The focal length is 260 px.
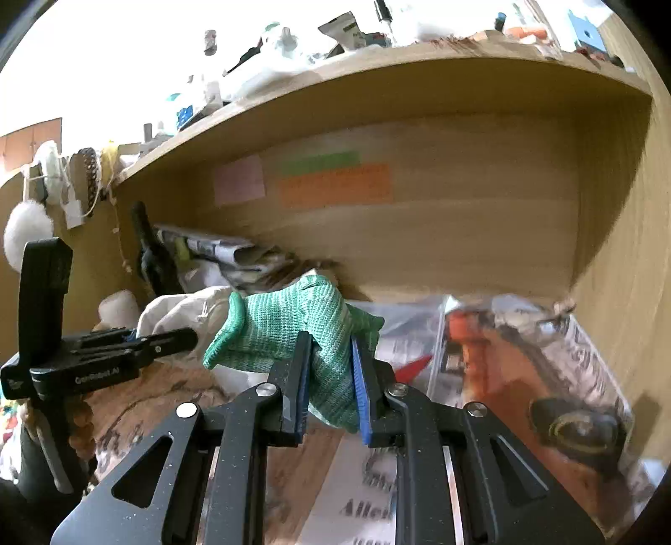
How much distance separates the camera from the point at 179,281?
372 millimetres

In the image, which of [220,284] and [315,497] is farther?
[220,284]

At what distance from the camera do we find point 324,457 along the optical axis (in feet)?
0.688

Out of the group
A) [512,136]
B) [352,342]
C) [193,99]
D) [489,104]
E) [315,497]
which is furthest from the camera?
[512,136]

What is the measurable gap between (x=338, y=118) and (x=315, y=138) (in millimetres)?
104

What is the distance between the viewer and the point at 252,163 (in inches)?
17.70

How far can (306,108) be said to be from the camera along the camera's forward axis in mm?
226

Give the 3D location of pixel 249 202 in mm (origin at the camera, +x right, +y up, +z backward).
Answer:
(-161, 151, -488)

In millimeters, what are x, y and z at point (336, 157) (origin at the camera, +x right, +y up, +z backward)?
(11, 194, -385)

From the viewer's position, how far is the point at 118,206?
360 millimetres

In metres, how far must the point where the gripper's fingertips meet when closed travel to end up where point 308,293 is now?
0.031

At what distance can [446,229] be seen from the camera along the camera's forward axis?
1.192ft

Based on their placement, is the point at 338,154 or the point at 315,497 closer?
the point at 315,497

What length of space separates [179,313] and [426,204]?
35.1 cm

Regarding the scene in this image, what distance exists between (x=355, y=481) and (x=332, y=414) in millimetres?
146

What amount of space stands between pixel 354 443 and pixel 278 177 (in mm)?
429

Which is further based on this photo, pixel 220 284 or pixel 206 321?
pixel 220 284

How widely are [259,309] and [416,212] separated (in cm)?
31.5

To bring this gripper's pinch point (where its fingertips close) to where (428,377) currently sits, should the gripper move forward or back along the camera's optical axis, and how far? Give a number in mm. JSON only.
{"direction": "forward", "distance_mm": 88}

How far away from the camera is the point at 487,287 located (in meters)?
0.366

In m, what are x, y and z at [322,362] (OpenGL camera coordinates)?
(-0.003, -0.036, -0.106)

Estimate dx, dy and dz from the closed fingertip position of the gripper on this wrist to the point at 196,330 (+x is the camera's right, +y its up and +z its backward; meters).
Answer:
(-0.114, -0.008, -0.067)

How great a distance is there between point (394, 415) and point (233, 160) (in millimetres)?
526

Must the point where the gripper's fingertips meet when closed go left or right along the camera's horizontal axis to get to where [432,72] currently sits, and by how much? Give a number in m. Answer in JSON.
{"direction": "right", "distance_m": 0.079}

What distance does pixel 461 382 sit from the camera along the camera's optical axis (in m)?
0.270

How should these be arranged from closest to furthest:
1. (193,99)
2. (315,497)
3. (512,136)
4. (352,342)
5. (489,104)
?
(352,342), (315,497), (489,104), (193,99), (512,136)

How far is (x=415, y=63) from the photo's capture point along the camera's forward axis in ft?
0.417
